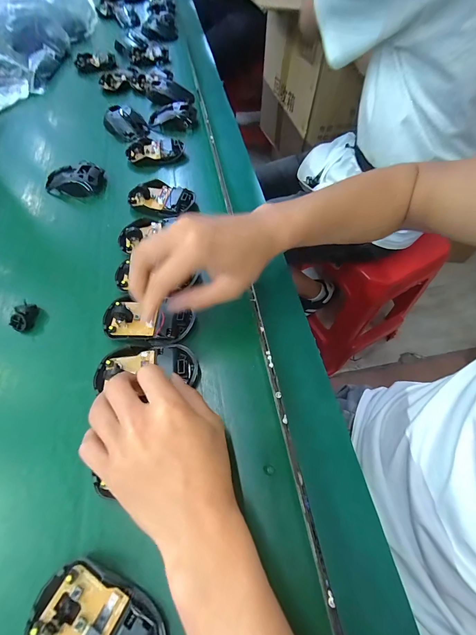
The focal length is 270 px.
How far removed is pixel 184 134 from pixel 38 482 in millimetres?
541

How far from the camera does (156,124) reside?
507 millimetres

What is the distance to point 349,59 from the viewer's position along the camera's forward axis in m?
0.483

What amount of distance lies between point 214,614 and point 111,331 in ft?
0.776

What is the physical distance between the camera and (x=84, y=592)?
0.634ft

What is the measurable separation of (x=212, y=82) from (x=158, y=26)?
0.341 metres

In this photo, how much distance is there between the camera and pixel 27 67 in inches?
23.24

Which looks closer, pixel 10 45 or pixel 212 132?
pixel 212 132

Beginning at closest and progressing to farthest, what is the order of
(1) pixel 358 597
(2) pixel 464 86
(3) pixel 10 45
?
(1) pixel 358 597 → (2) pixel 464 86 → (3) pixel 10 45

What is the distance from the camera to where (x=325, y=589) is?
0.201 metres

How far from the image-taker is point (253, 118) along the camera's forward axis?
2.102 m

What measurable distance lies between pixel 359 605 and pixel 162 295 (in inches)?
10.73

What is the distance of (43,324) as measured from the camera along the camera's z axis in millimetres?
314

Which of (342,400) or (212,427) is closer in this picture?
(212,427)

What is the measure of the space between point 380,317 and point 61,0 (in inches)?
53.82

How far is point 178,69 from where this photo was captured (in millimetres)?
624

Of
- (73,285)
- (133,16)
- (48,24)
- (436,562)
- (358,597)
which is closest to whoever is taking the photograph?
(358,597)

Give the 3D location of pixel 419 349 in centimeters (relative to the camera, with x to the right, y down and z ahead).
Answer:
(74.1, 13.0, 111.7)

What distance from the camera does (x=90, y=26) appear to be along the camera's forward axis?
0.758 meters

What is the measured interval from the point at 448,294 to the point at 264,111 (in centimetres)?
113.1

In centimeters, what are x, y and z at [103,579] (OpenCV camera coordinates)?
(-9.7, 18.7, 19.7)

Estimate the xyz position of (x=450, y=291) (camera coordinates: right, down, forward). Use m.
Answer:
(0.958, -0.119, 1.237)

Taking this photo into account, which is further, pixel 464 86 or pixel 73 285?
pixel 464 86
